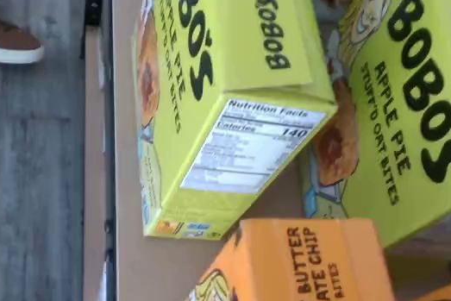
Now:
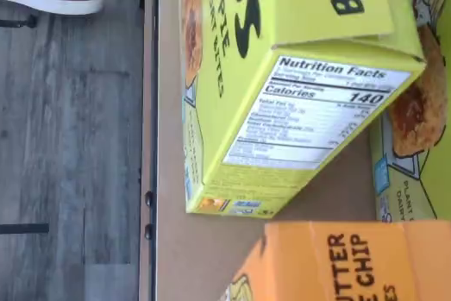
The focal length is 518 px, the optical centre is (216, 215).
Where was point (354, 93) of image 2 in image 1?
[285, 128]
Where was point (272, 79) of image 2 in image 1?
[222, 117]
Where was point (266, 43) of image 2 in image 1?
[218, 89]
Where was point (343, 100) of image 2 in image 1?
[277, 134]
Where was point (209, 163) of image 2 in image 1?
[167, 189]
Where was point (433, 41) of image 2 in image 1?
[345, 91]
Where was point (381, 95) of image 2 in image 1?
[305, 130]
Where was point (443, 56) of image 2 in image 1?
[354, 103]
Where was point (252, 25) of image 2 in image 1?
[205, 75]
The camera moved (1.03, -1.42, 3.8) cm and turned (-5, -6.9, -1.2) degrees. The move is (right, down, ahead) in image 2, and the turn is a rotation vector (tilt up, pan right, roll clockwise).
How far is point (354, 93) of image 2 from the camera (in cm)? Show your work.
Same point in image 1: (285, 128)
Lens distortion: small
Corrected for the turn = (285, 128) rotated by (5, 6.9, 1.2) degrees = (354, 80)
Disparity in y = 80 - 93 = -13 px
Pixels from centre = 80 - 215 = -135 px
Depth = (focal length * move down - pixels from centre * move ahead) / disparity = (518 * (-1.42) - (-135) * 3.8) / (-13) = (-735.56 - (-513)) / (-13) = -222.56 / (-13) = 17.1 cm
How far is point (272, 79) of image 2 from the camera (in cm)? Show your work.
Same point in image 1: (222, 117)
Lens distortion: small
Corrected for the turn = (222, 117) rotated by (5, 6.9, 1.2) degrees = (288, 69)
Disparity in x = 288 - 272 = 16 px
Pixels from centre = 288 - 216 = 72 px
Depth = (focal length * move right - pixels from centre * move ahead) / disparity = (518 * 1.03 - 72 * 3.8) / 16 = (533.54 - 273.6) / 16 = 259.94 / 16 = 16.2 cm
